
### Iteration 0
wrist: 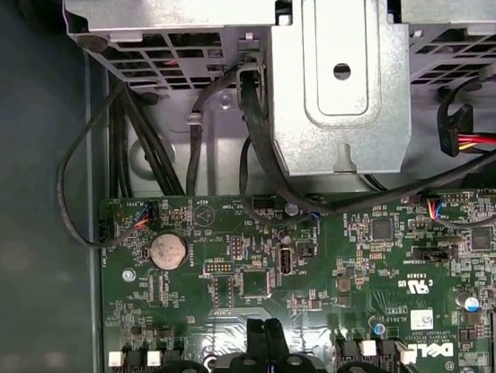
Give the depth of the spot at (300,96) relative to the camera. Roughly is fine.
roughly 123 mm
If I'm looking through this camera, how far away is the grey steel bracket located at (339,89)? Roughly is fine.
roughly 123 mm
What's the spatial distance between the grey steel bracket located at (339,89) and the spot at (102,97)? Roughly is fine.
roughly 142 mm

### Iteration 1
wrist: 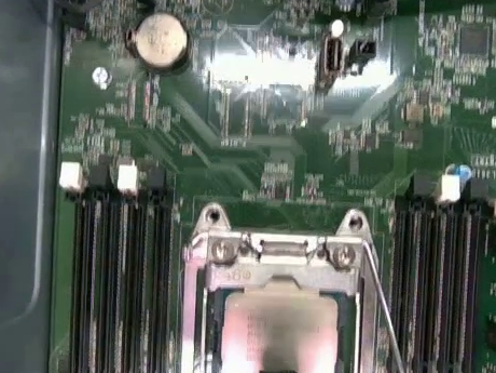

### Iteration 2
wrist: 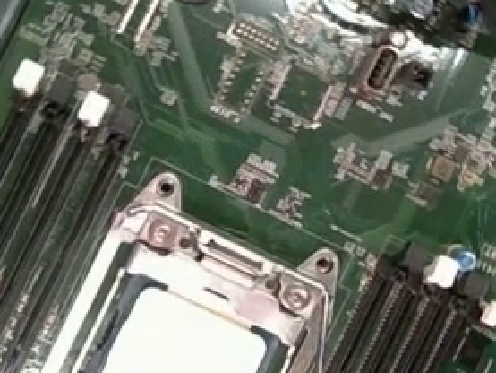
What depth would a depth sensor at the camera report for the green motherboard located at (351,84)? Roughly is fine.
roughly 227 mm
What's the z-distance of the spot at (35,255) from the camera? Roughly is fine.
roughly 214 mm
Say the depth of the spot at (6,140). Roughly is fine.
roughly 209 mm
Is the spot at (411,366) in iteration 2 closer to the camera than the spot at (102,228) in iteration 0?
nope
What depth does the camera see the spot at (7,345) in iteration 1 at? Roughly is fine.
roughly 143 mm
